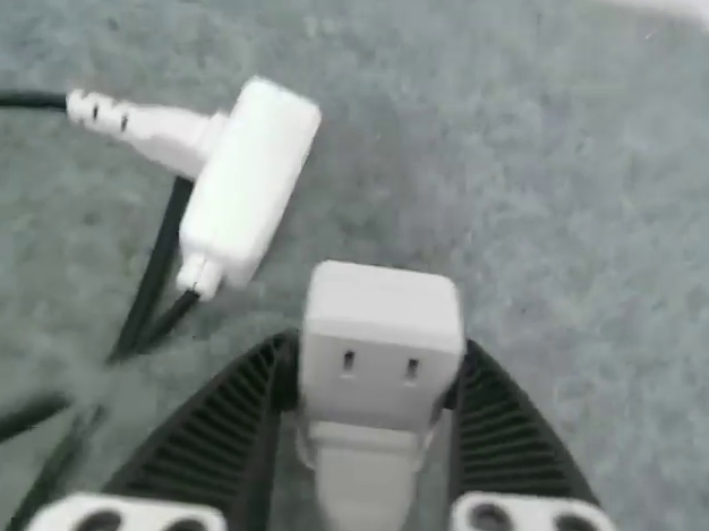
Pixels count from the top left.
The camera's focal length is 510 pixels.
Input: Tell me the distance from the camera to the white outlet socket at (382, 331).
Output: 10.6 centimeters
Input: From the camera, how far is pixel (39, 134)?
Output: 14.1 centimeters
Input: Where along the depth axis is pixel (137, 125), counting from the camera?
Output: 13.5 centimeters
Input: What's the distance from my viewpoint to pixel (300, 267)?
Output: 15.7 centimeters
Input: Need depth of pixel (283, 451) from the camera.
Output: 13.9 centimeters
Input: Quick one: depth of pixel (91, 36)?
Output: 15.7 centimeters
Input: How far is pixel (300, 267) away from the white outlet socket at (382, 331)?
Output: 5.7 centimeters
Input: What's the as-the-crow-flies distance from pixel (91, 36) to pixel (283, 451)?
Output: 13.5 centimeters
